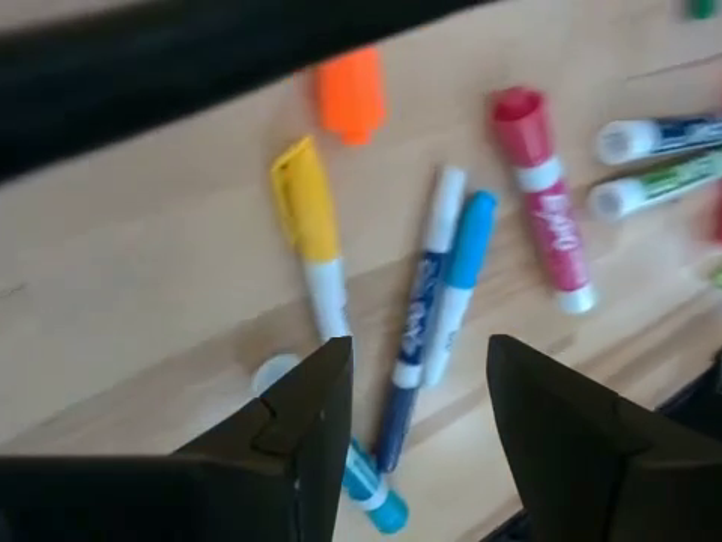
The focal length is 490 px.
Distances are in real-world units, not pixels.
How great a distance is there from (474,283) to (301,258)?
0.241ft

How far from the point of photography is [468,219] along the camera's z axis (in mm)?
182

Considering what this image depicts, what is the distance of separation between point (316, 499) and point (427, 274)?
0.121 metres

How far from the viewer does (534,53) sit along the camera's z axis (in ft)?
0.577

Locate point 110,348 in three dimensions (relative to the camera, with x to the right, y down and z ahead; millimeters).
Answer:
(-71, 22, 140)

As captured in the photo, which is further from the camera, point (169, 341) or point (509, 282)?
point (509, 282)

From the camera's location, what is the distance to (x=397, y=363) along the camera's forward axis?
198 millimetres

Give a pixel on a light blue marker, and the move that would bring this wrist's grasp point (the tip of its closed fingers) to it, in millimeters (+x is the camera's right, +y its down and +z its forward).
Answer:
(456, 286), offset (23, -14, 81)

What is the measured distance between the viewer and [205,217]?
5.48 inches

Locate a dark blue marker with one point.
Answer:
[423,322]

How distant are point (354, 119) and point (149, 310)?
8.0cm

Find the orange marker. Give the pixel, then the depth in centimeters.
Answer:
(349,94), 13.2 centimeters

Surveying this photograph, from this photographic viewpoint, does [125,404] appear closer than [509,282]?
Yes

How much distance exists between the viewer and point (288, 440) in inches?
2.44

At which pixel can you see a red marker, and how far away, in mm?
[543, 204], 189 mm

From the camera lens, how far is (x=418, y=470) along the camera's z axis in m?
0.244

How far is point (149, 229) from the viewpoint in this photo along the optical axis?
0.436ft

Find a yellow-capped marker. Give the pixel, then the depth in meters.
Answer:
[310,226], 0.148 meters

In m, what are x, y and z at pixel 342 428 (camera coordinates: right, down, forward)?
(-0.003, 0.029, 0.089)

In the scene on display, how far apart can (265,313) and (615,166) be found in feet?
0.587

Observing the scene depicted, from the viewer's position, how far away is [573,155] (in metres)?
0.209
